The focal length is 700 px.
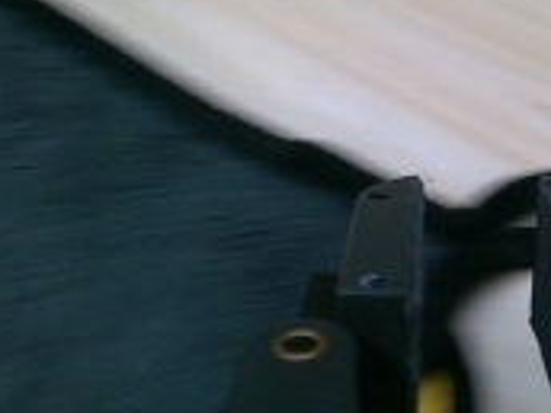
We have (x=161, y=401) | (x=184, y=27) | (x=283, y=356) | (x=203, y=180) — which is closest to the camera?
(x=283, y=356)

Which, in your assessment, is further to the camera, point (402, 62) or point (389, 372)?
point (402, 62)

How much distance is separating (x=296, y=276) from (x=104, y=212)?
5.2 cm

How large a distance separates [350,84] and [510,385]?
0.09 m

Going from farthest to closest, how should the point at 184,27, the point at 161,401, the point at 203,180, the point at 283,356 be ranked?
the point at 184,27, the point at 203,180, the point at 161,401, the point at 283,356

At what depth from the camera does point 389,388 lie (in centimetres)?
7.3

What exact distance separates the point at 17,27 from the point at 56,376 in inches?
4.34

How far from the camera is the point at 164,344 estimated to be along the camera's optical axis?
165 mm

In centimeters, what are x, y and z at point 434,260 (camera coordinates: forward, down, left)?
(16.6, 1.3, -3.9)

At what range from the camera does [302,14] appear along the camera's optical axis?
0.21 m

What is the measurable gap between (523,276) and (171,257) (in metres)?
0.09

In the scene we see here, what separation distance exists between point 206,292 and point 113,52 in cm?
8.3

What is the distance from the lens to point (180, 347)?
16.4 centimetres

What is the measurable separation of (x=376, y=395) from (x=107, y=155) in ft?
0.45

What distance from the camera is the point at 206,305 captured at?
168 mm

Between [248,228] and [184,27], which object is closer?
[248,228]

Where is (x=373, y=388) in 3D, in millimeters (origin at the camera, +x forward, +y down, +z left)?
(73, 19, -10)

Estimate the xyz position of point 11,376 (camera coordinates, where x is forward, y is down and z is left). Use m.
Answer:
(0.167, 0.037, 0.056)

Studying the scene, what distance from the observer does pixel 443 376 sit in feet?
0.50

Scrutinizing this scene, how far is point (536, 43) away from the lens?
0.638 feet

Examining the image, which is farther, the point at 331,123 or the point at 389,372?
the point at 331,123

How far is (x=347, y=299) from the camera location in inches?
2.82

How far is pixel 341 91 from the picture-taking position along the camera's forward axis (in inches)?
7.67
